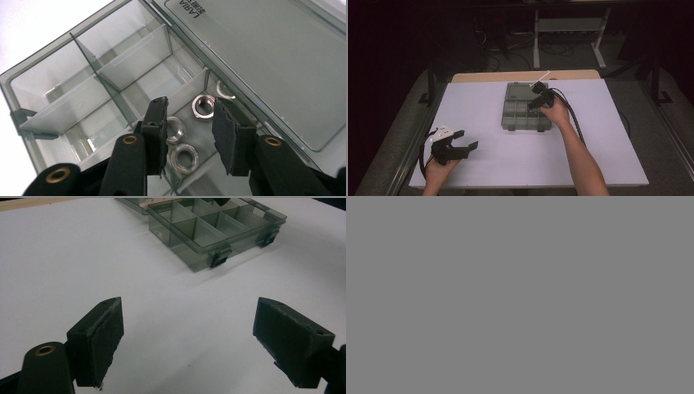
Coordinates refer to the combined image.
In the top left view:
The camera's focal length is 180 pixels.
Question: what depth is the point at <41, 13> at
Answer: 21.5 cm

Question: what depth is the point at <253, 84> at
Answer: 15.2 cm

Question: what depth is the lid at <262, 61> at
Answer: 15.7 cm

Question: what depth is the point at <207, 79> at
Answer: 13.6 cm

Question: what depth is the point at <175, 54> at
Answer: 17.0 cm

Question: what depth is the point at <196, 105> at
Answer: 14.9 cm

